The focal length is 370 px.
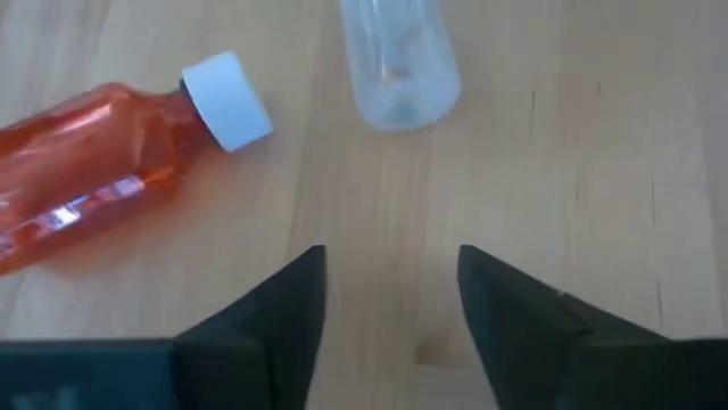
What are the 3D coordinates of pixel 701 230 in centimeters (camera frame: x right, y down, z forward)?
(11.0, 0.8, 11.9)

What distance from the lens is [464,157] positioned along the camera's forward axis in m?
0.130

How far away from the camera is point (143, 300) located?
4.91 inches

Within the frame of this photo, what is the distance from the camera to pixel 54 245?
0.117 m

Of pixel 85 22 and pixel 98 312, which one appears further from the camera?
pixel 85 22

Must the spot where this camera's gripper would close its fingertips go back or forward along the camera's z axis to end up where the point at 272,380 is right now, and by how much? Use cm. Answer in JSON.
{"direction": "back", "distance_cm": 5.0}

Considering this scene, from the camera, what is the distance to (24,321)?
12.5cm

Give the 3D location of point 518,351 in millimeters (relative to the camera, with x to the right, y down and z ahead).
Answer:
(32, 30, 75)

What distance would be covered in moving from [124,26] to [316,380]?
15.9 cm

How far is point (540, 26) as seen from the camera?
14.1 cm

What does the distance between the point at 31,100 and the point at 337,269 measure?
0.141 m

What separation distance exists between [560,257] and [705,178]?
5.8 cm

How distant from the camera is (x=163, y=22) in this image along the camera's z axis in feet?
0.499

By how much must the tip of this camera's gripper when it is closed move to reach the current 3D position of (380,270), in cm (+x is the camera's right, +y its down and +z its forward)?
(-0.5, 0.3, 1.3)

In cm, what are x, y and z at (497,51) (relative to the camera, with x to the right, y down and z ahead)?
(5.1, -5.8, 13.9)

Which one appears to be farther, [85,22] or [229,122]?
[85,22]

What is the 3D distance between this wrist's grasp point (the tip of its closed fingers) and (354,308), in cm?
2.2

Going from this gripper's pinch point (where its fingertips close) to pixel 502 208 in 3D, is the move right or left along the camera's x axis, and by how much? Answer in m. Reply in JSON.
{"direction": "right", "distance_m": 0.036}

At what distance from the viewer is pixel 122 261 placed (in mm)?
129

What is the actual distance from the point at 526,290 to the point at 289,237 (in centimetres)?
7.8

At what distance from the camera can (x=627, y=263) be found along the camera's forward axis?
0.118 meters

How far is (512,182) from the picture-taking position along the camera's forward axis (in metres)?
0.127

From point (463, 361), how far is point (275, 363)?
0.240ft

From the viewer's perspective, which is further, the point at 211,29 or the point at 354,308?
the point at 211,29
